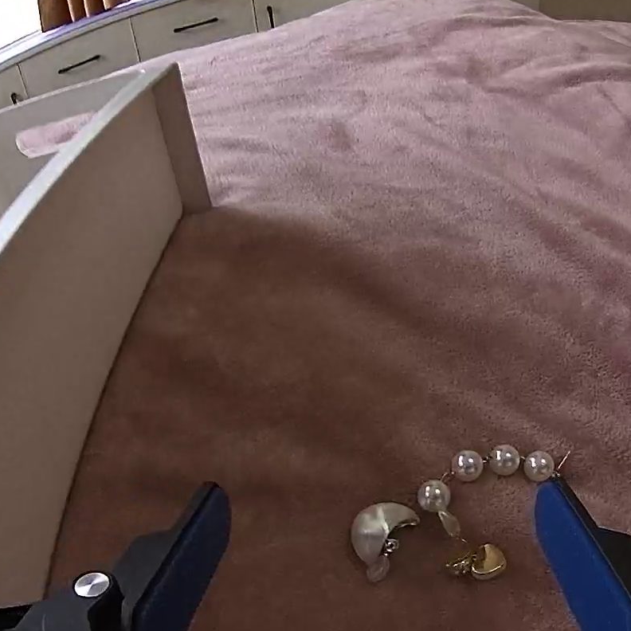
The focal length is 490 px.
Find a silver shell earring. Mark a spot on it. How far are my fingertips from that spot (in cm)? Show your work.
Where the fingertips would meet: at (376, 488), depth ≈ 13.1 cm
Silver shell earring: at (374, 528), depth ≈ 15.9 cm
Ahead = object depth - fingertip depth = 15.9 - 13.1 = 2.8 cm
Right of the fingertips ≈ -0.1 cm
Down from the fingertips ≈ 2.2 cm
Straight-line distance = √(ahead² + right² + down²) = √(2.8² + (-0.1)² + 2.2²) = 3.6 cm
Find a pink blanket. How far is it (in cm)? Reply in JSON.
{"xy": [484, 222], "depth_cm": 25.7}
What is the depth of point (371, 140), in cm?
31.6
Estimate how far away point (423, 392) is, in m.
0.20
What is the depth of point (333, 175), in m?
0.29
